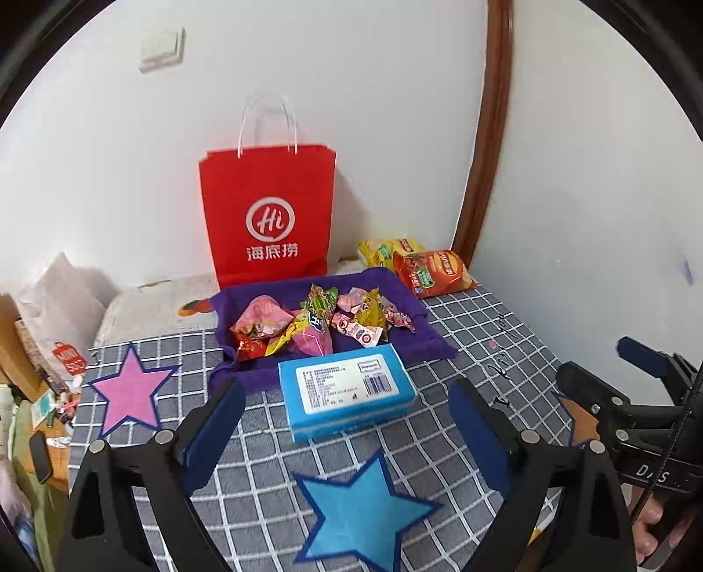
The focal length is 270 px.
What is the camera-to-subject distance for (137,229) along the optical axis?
430mm

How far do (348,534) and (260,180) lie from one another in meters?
0.497

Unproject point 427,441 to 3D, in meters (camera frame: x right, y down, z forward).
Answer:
(0.106, 0.179, 0.315)

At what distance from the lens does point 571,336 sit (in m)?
0.502

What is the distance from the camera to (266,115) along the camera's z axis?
410mm

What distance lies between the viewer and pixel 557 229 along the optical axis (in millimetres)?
495

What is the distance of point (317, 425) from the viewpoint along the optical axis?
0.283m

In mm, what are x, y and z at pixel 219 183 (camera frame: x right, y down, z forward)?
(-203, -193, 364)

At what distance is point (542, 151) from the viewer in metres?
0.463

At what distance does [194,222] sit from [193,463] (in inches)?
21.69

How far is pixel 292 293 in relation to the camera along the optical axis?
1.649ft

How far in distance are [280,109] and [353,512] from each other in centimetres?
64.8

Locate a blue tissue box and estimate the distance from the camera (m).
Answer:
[347, 392], 0.304 m

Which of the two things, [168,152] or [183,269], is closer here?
[168,152]

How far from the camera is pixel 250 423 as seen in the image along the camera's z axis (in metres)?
0.312

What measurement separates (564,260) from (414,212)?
42.3 centimetres

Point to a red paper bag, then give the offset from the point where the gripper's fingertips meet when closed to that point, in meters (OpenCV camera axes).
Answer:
(267, 220), offset (-0.138, -0.181, 0.305)

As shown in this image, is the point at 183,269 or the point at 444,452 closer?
the point at 444,452

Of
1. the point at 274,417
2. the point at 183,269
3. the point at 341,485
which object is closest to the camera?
the point at 341,485
